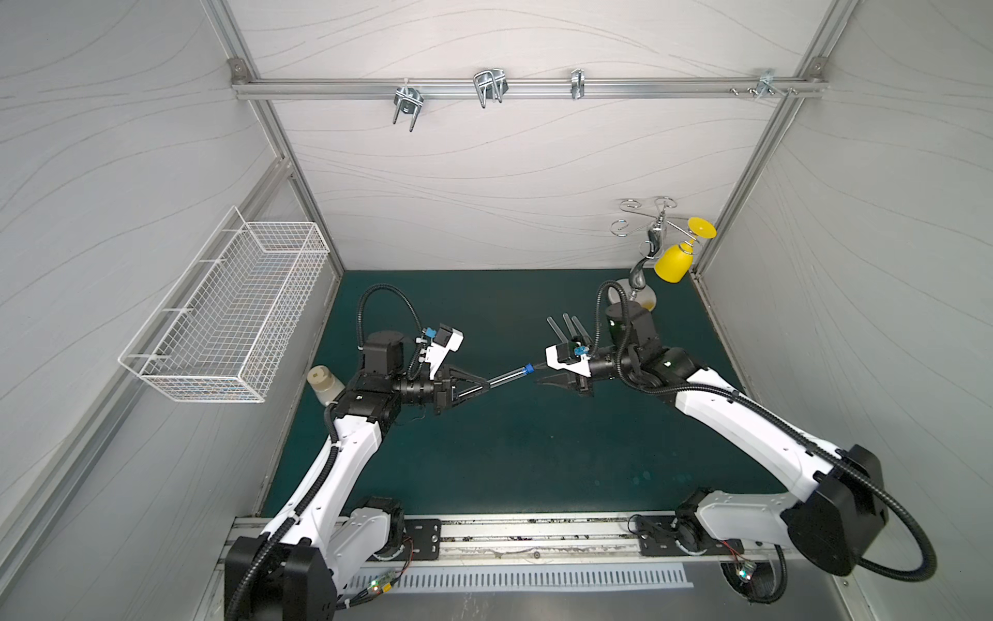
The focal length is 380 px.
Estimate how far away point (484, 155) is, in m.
0.952
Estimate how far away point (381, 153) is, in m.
0.958
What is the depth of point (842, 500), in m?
0.399
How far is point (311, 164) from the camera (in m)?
0.977
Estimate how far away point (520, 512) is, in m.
0.785
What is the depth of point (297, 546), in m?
0.396
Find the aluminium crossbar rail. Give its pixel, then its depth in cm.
(240, 87), 77.8 cm
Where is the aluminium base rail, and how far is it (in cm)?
(470, 543), 75.9 cm
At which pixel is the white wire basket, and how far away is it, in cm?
(211, 335), 67.7 cm
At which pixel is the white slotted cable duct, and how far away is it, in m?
(368, 580), 0.699 m
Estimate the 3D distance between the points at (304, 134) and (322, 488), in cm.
83.3
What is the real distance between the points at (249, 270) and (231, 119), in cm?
31.2
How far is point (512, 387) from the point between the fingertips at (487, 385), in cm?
4.6
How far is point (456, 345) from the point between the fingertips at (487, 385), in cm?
10.0
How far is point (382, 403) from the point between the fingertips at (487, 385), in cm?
19.6
